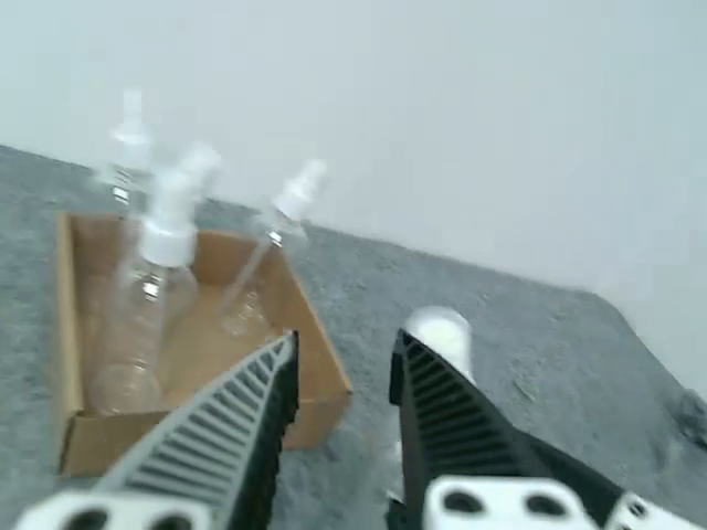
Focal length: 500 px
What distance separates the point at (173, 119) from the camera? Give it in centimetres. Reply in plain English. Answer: In camera coordinates, the point at (173, 119) has a depth of 50.4 centimetres.
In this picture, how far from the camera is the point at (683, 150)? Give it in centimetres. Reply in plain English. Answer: The point at (683, 150) appears at a camera distance of 66.3 centimetres.
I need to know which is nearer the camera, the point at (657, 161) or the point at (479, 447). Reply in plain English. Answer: The point at (657, 161) and the point at (479, 447) differ in depth, and the closer of them is the point at (479, 447).
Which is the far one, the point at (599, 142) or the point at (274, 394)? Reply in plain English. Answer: Looking at the point at (599, 142) and the point at (274, 394), the one further back is the point at (599, 142).
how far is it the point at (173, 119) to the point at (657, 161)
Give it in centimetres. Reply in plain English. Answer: Between the point at (173, 119) and the point at (657, 161), the distance is 61.1 centimetres.
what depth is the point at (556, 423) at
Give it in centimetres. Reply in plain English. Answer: Seen from the camera, the point at (556, 423) lies at a depth of 49.2 centimetres.
